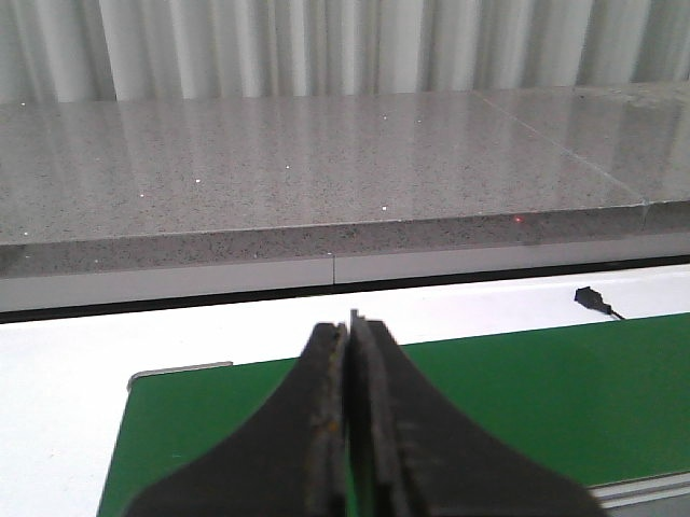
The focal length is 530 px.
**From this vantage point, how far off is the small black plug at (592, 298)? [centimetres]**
60.9 cm

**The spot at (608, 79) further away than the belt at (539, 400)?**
yep

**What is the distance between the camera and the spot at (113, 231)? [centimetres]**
57.2 cm

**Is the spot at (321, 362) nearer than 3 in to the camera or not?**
nope

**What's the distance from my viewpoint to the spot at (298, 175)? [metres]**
0.718 m

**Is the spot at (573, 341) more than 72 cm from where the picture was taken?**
nope

